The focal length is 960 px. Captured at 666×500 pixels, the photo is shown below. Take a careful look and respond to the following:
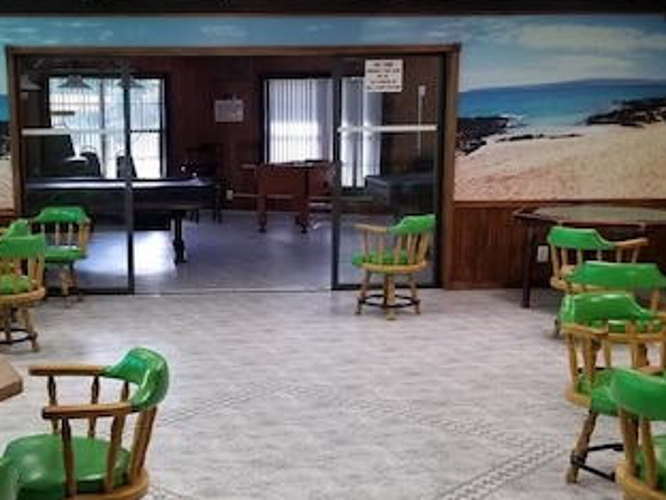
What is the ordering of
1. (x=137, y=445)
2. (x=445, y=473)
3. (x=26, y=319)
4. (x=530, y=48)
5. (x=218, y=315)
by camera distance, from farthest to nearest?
(x=530, y=48), (x=218, y=315), (x=26, y=319), (x=445, y=473), (x=137, y=445)

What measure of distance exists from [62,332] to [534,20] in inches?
205

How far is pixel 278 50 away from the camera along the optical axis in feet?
29.2

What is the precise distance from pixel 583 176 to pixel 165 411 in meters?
5.73

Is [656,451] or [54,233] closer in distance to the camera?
[656,451]

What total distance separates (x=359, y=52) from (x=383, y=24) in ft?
1.07

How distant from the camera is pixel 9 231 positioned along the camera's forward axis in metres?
7.25

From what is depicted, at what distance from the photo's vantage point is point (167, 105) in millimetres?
15267

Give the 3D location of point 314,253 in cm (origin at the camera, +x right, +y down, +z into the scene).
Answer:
(-23, 4, 1139)

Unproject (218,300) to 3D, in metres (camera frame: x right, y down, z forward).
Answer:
(-1.03, 0.45, 8.55)

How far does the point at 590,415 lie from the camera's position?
164 inches

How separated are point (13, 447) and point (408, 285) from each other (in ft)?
19.2

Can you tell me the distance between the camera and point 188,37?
881 centimetres

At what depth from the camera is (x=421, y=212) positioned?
960 centimetres

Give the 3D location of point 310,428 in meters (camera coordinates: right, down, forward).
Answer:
(-0.12, 0.91, 4.88)

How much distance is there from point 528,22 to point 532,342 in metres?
3.56

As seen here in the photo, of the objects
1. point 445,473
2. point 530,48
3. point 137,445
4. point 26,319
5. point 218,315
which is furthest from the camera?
point 530,48

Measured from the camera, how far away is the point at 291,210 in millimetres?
15366

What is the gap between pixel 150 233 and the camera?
13.5 m

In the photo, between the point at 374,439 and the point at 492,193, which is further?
the point at 492,193

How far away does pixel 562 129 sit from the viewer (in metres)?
9.44

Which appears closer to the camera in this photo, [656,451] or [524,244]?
[656,451]

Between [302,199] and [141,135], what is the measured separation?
133 inches
